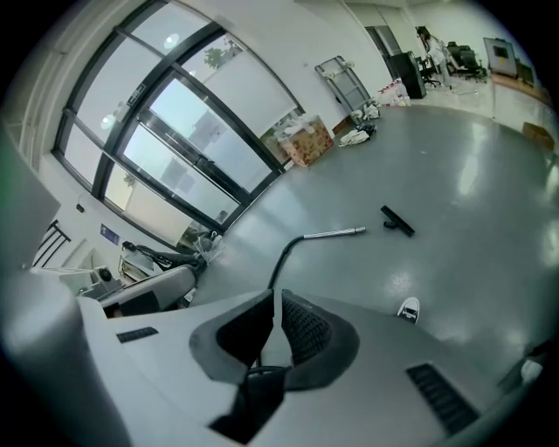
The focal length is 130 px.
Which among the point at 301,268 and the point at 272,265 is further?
the point at 272,265

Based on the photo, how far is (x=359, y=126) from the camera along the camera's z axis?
1.490 m

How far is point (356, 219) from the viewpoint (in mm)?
921

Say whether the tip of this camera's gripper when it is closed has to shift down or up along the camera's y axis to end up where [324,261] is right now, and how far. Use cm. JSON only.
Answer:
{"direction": "down", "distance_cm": 21.2}

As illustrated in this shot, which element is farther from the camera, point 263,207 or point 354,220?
point 263,207

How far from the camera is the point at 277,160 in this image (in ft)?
6.764

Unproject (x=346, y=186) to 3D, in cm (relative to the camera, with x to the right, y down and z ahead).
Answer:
(64.0, -37.1, 116.8)

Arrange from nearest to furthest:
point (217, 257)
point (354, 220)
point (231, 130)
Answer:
point (354, 220), point (231, 130), point (217, 257)

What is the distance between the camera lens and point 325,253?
945 millimetres

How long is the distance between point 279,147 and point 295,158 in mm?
383

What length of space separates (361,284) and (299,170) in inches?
68.81

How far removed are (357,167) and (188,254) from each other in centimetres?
319.7

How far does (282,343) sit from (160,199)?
2.562 meters

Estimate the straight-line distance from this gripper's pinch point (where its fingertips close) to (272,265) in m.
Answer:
1.148

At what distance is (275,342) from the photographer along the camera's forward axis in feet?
2.450

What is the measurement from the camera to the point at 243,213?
235.0 centimetres

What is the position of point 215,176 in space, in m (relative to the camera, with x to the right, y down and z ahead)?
(-1.011, -0.759, 1.900)

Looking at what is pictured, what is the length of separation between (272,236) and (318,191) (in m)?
0.696

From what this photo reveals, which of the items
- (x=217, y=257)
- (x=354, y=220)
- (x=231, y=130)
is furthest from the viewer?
(x=217, y=257)

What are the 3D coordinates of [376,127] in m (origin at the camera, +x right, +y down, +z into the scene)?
(1.353, -1.365, 1.343)

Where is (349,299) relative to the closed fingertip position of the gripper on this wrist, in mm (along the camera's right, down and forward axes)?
(421, 384, 562)

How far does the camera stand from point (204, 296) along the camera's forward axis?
167.0 cm

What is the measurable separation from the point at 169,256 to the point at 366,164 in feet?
10.206

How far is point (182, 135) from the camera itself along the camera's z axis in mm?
1429

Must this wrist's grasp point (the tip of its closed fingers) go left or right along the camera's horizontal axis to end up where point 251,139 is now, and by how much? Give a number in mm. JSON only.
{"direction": "left", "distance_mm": 428}

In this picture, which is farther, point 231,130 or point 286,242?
point 231,130

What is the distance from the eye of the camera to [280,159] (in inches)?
84.15
